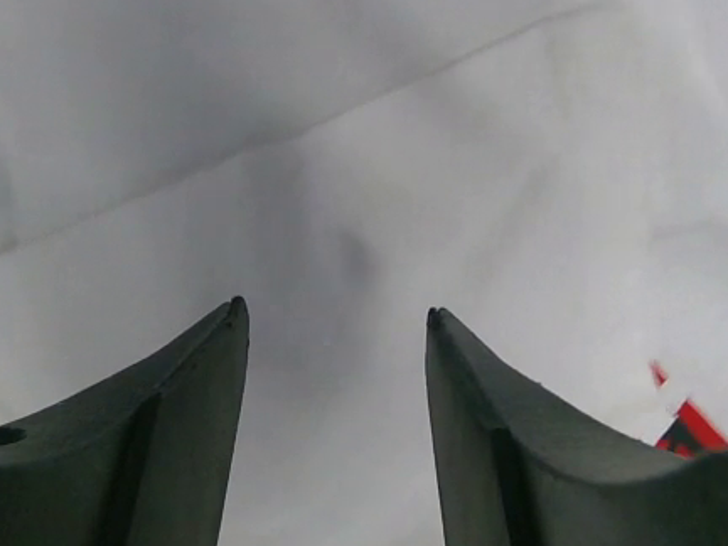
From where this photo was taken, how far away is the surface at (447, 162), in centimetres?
19.6 cm
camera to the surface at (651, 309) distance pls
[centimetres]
26.2 cm
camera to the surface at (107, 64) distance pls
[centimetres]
14.9 cm
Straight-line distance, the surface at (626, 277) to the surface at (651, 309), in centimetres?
2.4 cm
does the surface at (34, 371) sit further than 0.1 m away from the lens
Yes
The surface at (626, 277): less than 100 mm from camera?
No
